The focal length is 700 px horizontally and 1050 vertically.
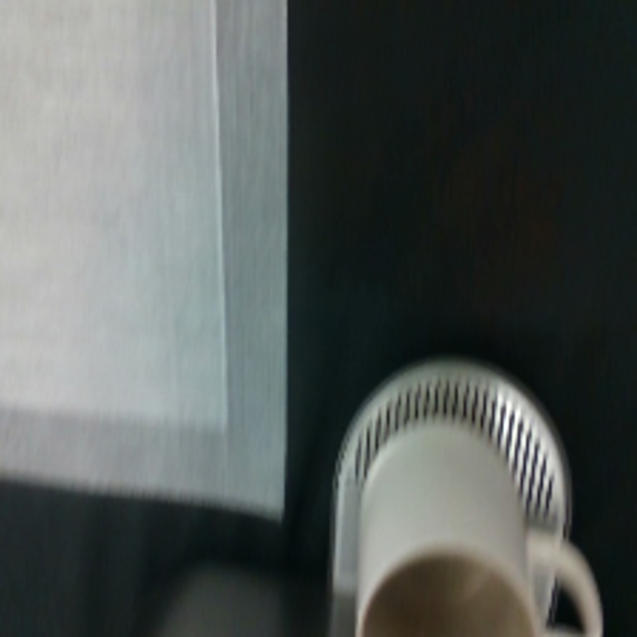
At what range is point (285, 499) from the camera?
0.482 metres

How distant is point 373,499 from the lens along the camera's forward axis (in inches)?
16.27

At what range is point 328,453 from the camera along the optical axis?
0.468m

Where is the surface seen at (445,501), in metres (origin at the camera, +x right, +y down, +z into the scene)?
(0.062, 0.065, 0.372)

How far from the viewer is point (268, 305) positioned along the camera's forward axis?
17.53 inches

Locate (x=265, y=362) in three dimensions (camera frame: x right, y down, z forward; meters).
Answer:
(-0.041, 0.019, 0.457)

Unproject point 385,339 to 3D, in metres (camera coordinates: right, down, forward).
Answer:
(0.036, 0.009, 0.441)

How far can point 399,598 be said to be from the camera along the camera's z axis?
1.442 feet

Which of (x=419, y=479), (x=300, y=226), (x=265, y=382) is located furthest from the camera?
(x=265, y=382)

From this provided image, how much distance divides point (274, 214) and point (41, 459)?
0.702 ft

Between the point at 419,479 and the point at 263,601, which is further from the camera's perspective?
the point at 263,601

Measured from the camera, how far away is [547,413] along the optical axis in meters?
0.443

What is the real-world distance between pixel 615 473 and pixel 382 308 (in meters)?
0.165

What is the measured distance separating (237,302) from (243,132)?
0.245 feet

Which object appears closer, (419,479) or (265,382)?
(419,479)

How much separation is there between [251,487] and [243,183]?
0.146 m

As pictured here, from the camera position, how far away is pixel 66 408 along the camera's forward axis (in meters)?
0.485

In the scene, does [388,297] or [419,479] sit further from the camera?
[388,297]

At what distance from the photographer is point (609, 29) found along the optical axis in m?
0.377

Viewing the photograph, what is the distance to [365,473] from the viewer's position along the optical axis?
44.4 centimetres

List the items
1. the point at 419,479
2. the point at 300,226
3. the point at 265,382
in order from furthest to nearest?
the point at 265,382
the point at 300,226
the point at 419,479

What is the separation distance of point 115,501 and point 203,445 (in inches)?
2.97

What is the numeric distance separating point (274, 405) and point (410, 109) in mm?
158
